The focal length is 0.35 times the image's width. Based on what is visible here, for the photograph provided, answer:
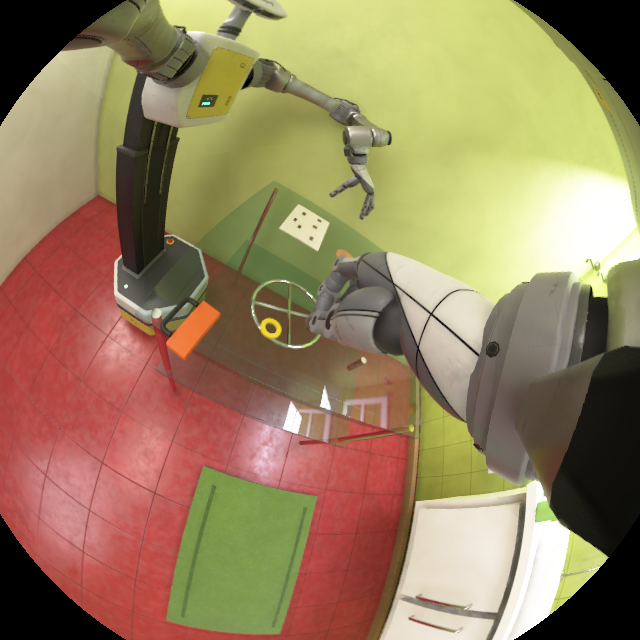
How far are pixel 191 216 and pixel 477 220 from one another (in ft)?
5.636

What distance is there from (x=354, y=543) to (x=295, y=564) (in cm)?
42.8

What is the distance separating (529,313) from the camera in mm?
35

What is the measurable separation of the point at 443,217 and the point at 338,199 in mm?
550

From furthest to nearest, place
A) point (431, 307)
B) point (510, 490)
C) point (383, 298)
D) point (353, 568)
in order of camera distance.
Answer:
1. point (353, 568)
2. point (510, 490)
3. point (383, 298)
4. point (431, 307)

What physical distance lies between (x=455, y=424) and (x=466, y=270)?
3.840ft

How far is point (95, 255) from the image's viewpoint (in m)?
0.938

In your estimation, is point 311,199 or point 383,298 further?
point 311,199

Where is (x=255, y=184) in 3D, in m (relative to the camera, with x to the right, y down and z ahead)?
(-0.345, -0.724, 1.022)

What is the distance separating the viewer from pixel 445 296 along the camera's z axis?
0.065 metres

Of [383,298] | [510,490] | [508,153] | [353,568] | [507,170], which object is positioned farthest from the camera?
[353,568]

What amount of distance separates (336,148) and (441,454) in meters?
2.112

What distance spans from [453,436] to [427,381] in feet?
6.145

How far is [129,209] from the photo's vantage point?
0.562 metres

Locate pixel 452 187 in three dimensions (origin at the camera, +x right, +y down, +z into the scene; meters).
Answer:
(0.636, -0.636, 0.822)

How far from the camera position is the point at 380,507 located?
1149 mm

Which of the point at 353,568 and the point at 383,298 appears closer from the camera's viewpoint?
the point at 383,298

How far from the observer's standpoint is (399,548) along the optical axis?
0.952m

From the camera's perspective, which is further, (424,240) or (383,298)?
(424,240)

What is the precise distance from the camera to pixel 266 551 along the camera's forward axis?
69.8cm

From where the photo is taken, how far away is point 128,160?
0.410 metres

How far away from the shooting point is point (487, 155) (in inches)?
25.01

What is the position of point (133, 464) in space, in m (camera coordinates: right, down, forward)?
(-0.880, 0.682, 0.644)
